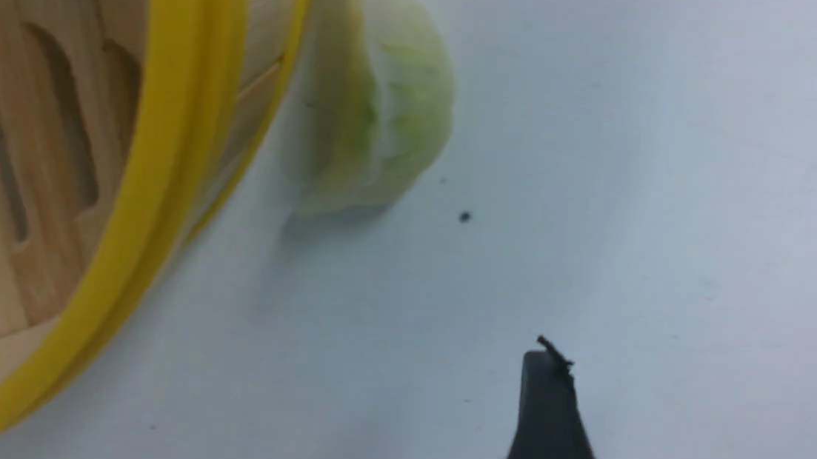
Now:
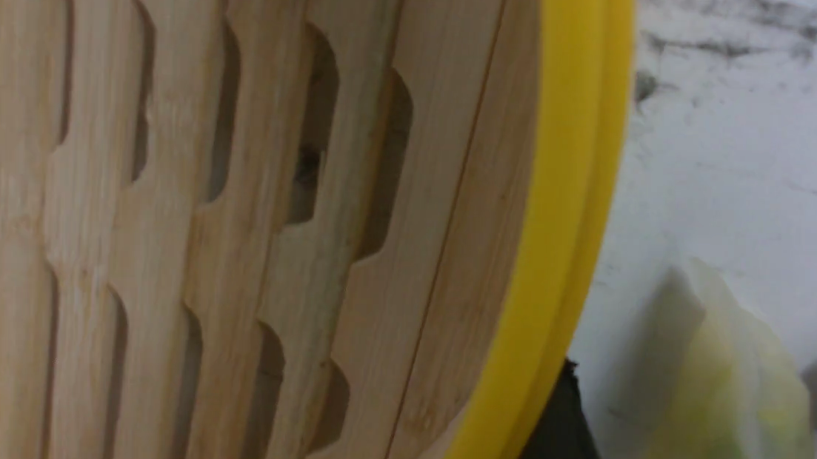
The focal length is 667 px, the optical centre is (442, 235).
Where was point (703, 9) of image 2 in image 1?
out of view
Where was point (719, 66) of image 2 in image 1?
out of view
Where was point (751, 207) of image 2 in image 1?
out of view
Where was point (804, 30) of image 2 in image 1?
out of view
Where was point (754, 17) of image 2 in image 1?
out of view
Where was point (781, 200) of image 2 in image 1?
out of view
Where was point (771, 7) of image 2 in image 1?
out of view
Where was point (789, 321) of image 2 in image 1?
[432, 8]
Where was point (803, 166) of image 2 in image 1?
out of view
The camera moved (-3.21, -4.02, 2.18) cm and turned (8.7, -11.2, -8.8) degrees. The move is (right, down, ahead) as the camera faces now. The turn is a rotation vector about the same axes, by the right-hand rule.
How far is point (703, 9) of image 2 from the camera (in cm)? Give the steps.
Same point in image 1: out of view, so can't triangulate
Depth ≈ 11.6 cm
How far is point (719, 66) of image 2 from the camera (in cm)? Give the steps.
Same point in image 1: out of view, so can't triangulate
Depth ≈ 11.7 cm
